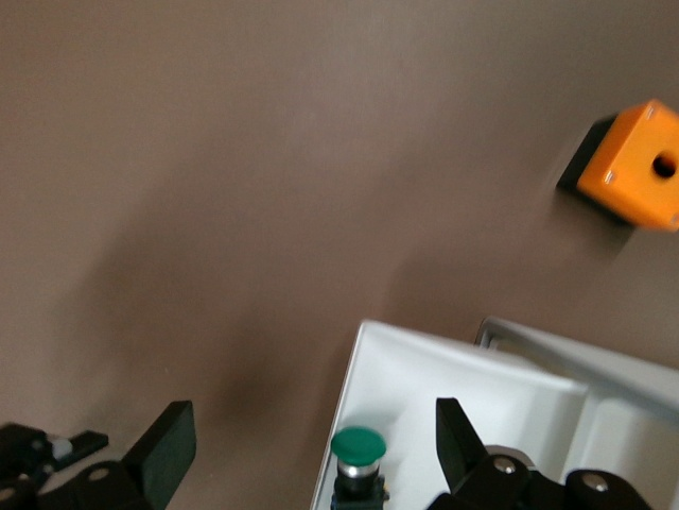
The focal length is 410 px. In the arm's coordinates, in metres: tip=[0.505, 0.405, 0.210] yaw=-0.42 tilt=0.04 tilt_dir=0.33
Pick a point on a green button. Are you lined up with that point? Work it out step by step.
Green button: pixel (357, 446)
Spot straight below the gripper: (322, 301)
Gap right in the image ~ 0.024 m
Gap up in the image ~ -0.080 m
Image right, in the arm's axes = (cos(yaw), sin(yaw)) = (cos(-0.42), sin(-0.42)) = (0.913, -0.408)
Image up, in the arm's axes = (-sin(yaw), cos(yaw)) = (0.408, 0.913)
Move = gap right * image right + gap up * image up = 0.024 * (0.913, -0.408) + (-0.080) * (0.408, 0.913) = (-0.011, -0.083) m
New position = tip + move = (0.505, 0.405) + (-0.011, -0.083) = (0.494, 0.322) m
Distance to move = sqrt((-0.011)**2 + (-0.083)**2) = 0.084 m
Lined up (within 0.02 m)? 0.084 >= 0.02, so no
